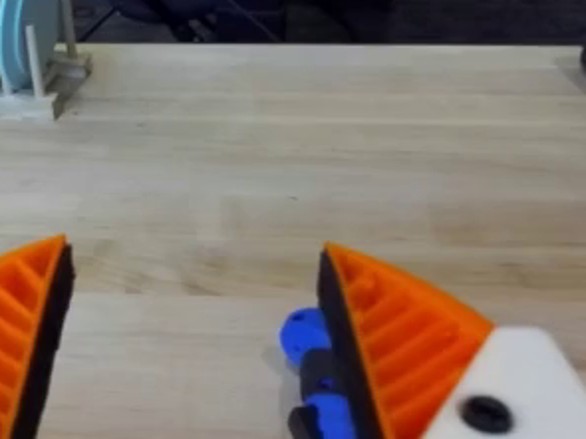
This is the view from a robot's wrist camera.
- Between the surface at (231, 132) and the surface at (318, 392), what's closest to the camera?
- the surface at (318, 392)
- depth of the surface at (523, 24)
- around 2.786 meters
- Which of the surface at (384, 193) and the surface at (465, 289) is at the front, depth-wise?
- the surface at (465, 289)
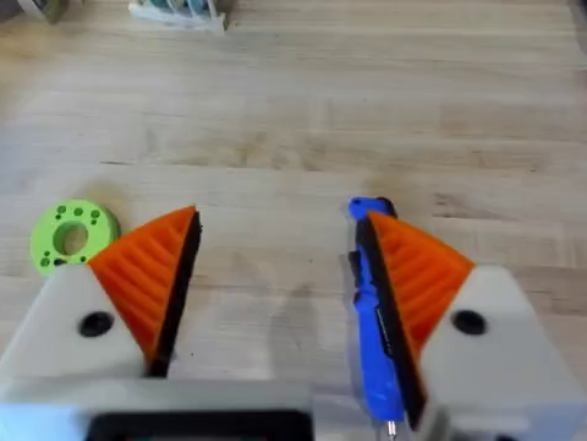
- Between the surface at (450, 26) and the surface at (245, 292), what's closest to the camera?
- the surface at (245, 292)
- depth of the surface at (208, 108)
- around 0.521 meters
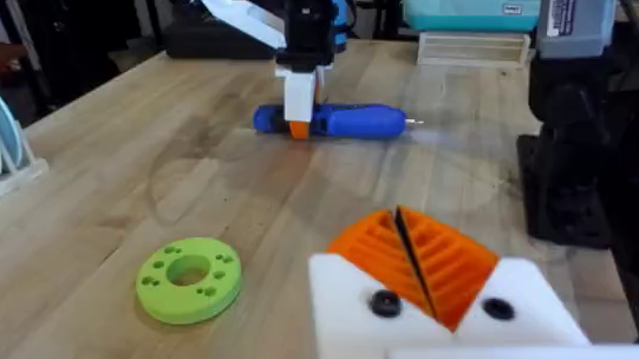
- Between the surface at (31, 268) and the surface at (454, 25), what's closest to the camera?
- the surface at (31, 268)
- depth of the surface at (200, 38)
- around 0.855 meters
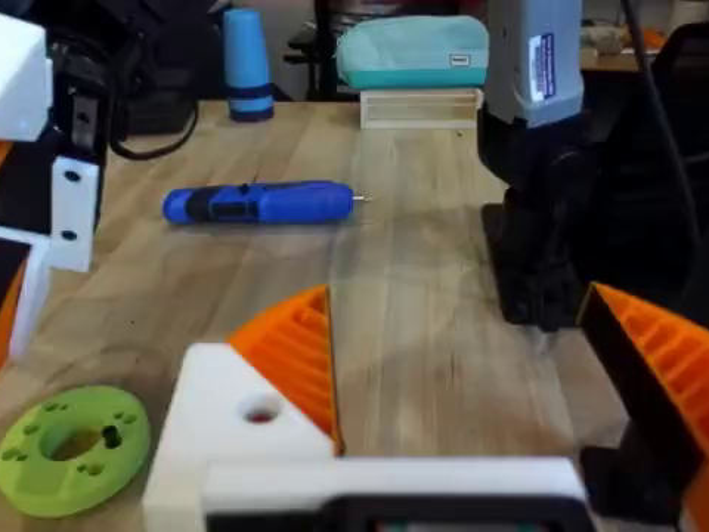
- Between the surface at (532, 452) and the surface at (347, 207), what's closest to the camera?
- the surface at (532, 452)
- depth of the surface at (61, 45)
- around 0.220 meters
